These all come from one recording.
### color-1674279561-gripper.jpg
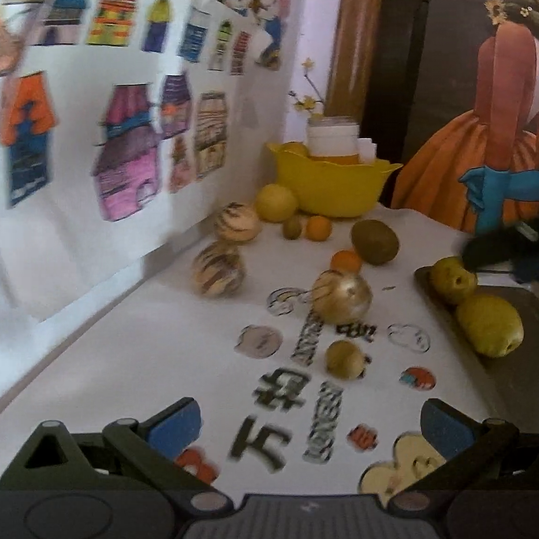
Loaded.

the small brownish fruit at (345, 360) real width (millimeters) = 32
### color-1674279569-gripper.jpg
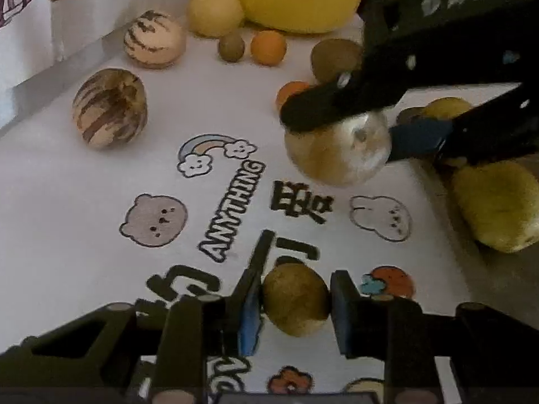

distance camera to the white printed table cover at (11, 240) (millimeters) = 171
